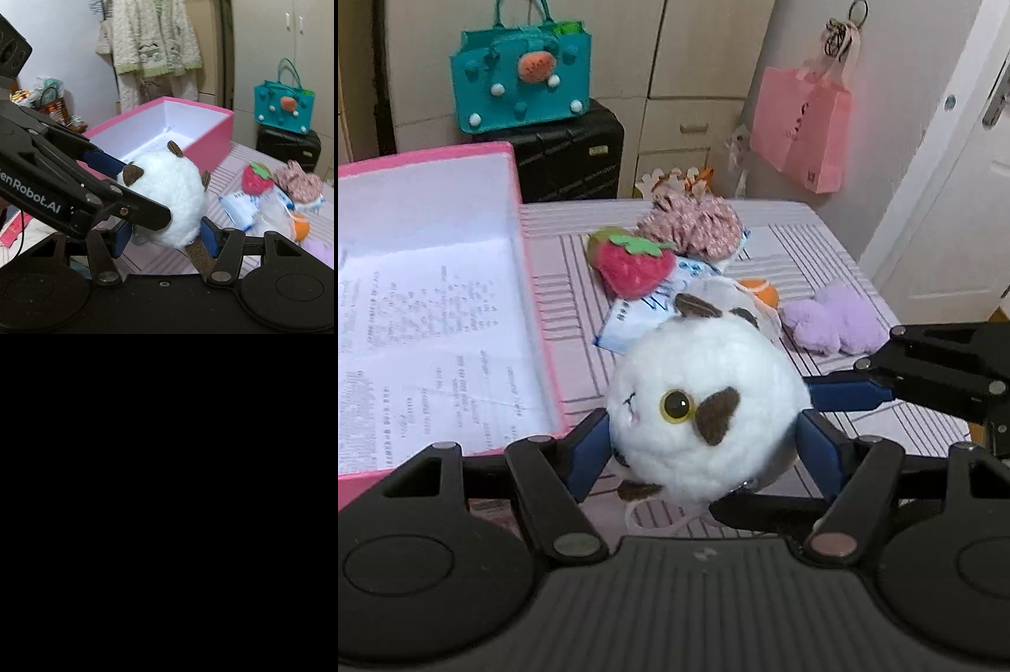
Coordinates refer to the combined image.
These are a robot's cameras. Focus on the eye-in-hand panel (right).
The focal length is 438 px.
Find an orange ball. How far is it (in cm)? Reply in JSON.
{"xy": [760, 291], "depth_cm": 38.4}
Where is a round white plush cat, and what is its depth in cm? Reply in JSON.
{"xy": [707, 408], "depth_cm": 13.2}
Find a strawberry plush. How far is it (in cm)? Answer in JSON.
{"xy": [633, 265], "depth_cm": 36.0}
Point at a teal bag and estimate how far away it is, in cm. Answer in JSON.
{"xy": [519, 80], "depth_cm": 75.1}
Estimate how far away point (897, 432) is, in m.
0.357
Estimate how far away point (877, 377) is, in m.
0.179
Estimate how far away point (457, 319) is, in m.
0.330
